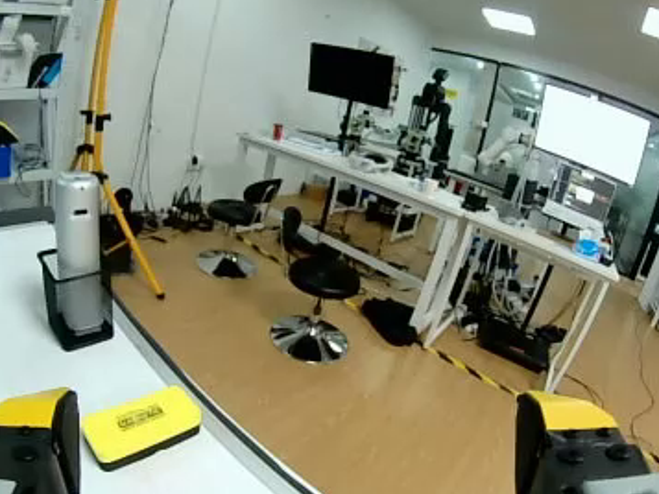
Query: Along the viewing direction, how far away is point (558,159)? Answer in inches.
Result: ~69.1 in
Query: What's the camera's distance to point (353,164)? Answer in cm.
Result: ~217.3 cm
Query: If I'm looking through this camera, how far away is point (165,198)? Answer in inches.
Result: ~108.3 in
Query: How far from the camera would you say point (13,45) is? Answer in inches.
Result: ~44.5 in
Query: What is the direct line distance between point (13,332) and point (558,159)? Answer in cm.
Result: ~219.3 cm
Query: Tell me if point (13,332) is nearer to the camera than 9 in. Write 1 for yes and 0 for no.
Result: 0
